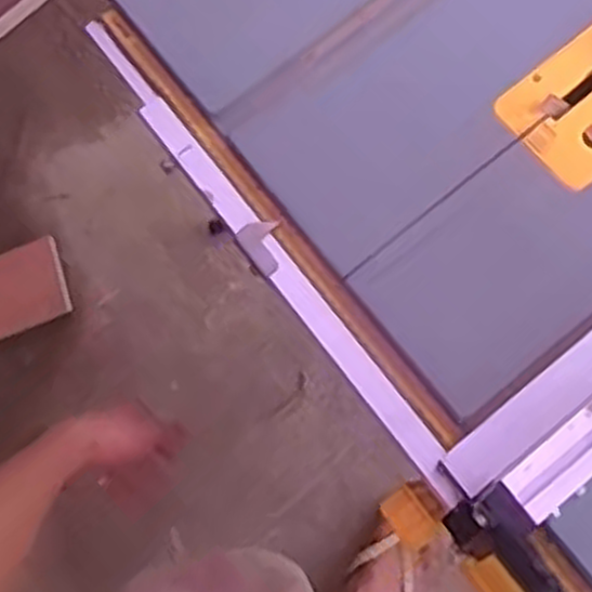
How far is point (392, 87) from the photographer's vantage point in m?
0.66

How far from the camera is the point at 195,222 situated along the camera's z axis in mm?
1634

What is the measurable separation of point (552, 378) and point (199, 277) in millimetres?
1073

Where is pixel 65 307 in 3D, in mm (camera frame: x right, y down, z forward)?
(-421, 19, 1590)

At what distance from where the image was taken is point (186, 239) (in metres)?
1.64

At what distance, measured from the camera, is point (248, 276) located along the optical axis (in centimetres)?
152.1

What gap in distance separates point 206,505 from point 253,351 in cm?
26.6

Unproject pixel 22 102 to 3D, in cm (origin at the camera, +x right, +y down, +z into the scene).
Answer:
(-54.3, -38.3, 166.8)

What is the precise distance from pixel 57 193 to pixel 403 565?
941mm

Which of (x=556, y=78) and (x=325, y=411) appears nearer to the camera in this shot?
(x=556, y=78)

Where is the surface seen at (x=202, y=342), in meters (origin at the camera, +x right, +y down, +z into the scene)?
(-0.164, 0.079, 1.537)

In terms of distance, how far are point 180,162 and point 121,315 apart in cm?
95.8

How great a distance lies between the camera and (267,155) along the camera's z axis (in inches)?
26.06

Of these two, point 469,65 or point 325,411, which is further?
point 325,411

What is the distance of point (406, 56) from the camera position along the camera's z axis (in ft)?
2.18

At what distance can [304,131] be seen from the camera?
66.2 cm

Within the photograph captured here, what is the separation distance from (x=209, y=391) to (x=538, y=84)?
1.01 metres

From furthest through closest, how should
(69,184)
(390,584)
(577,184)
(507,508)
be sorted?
(69,184) > (390,584) > (577,184) > (507,508)

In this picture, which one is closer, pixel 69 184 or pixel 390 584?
pixel 390 584

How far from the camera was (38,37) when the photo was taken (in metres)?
1.62

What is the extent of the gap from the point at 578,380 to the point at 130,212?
48.66 inches

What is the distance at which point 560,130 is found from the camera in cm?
62.6

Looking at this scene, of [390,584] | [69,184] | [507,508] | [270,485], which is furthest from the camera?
[69,184]
